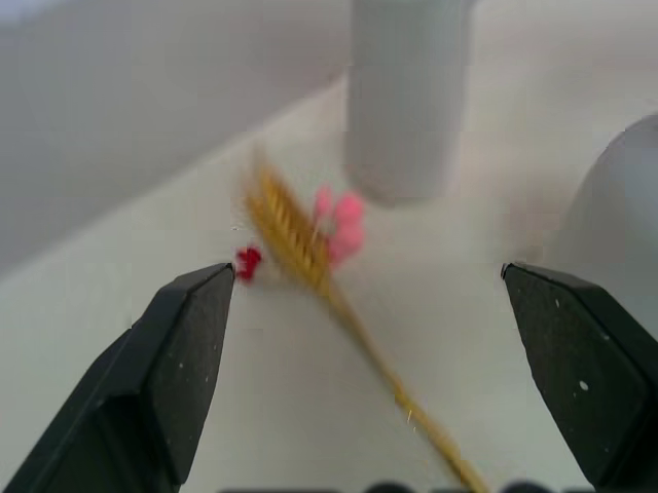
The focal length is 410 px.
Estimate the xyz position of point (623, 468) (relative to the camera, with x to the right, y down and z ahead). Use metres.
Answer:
(0.047, 0.035, 0.064)

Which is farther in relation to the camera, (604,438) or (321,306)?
(321,306)

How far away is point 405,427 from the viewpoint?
203 millimetres

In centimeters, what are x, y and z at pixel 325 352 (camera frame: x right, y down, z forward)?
(-0.2, 6.0, 22.9)

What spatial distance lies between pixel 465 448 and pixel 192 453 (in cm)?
16.2

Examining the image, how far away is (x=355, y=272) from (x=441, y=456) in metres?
0.111

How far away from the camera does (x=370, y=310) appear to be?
240 millimetres

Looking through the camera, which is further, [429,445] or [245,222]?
[245,222]

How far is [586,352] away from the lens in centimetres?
7.0

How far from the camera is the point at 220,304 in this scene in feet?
0.304

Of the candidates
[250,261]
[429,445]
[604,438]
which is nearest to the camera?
[604,438]

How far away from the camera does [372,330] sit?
0.766ft

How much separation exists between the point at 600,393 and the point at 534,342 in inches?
0.91

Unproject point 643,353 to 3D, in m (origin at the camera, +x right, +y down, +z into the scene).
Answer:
(0.048, 0.016, 0.061)

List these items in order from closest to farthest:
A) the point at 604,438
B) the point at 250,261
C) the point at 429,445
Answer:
the point at 604,438 < the point at 429,445 < the point at 250,261

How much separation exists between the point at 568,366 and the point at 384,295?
0.169m

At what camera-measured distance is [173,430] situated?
0.065 metres

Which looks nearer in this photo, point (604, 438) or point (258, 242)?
point (604, 438)

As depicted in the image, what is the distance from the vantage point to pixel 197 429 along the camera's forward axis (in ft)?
0.248

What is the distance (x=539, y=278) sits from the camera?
0.280ft

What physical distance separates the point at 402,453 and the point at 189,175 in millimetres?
247

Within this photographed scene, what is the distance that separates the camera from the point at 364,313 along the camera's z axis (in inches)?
9.43
